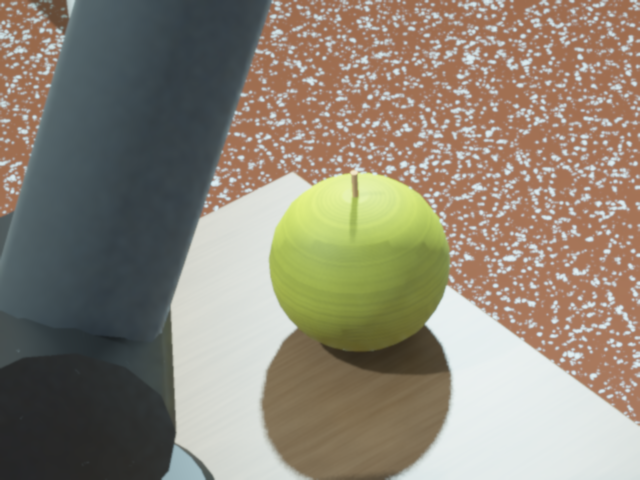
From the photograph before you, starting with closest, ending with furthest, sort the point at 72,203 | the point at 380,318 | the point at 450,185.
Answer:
the point at 72,203 < the point at 380,318 < the point at 450,185

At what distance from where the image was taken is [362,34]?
241.2cm

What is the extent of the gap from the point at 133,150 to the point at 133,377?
0.247ft

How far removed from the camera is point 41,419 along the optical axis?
866 mm

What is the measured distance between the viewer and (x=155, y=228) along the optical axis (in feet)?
2.764

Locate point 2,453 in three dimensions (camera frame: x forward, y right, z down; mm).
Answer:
(873, -96, 64)

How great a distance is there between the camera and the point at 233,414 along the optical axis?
3.368 ft

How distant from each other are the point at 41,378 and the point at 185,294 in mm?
228

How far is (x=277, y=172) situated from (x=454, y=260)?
0.180 metres

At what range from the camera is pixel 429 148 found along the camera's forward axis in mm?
2280

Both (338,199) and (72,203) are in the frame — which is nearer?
(72,203)

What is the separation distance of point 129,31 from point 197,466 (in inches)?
7.92

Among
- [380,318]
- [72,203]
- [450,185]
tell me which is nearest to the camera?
[72,203]

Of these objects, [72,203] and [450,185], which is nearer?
[72,203]

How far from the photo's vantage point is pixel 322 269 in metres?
1.013

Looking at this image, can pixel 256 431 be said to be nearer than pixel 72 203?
No

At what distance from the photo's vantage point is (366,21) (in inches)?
95.56

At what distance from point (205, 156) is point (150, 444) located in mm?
96

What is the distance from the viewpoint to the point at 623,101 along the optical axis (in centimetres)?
231.6

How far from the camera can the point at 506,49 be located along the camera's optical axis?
2383 millimetres

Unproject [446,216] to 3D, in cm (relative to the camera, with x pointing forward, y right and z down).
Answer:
(220.9, 9.6, -1.8)

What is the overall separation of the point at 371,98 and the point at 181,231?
1.493 meters

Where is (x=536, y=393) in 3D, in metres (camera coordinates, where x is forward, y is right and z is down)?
(1.027, 0.077, 0.054)
